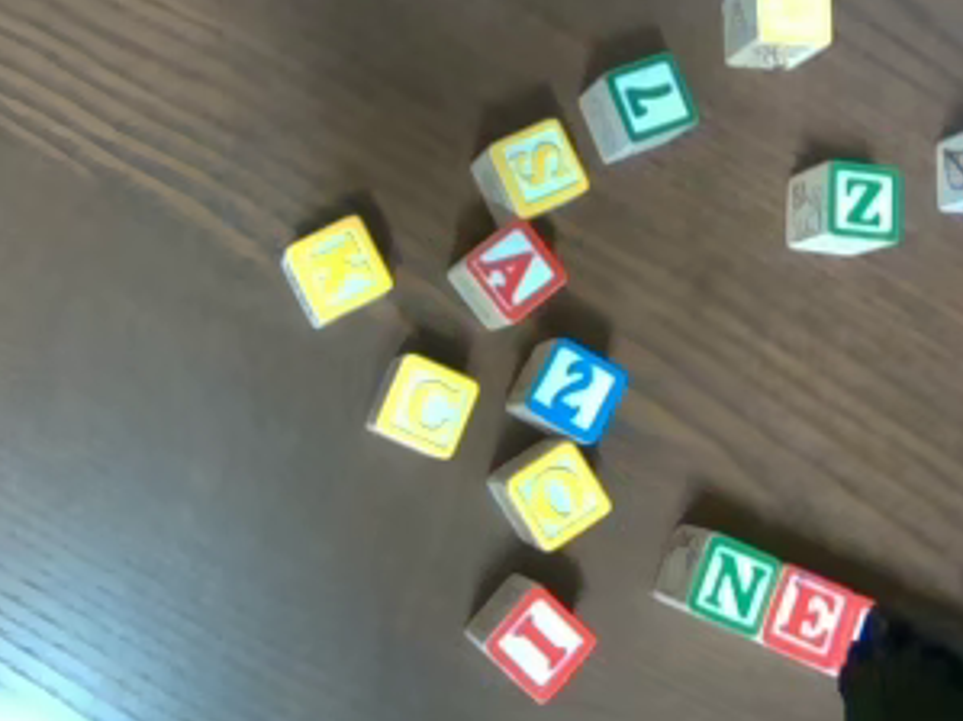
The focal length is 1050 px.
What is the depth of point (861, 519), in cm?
41.6
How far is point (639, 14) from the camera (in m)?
0.433
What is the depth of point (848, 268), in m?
0.428
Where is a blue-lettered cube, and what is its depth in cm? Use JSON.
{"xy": [565, 391], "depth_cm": 37.9}
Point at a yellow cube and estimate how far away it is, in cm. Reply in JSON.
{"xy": [429, 394], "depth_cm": 37.5}
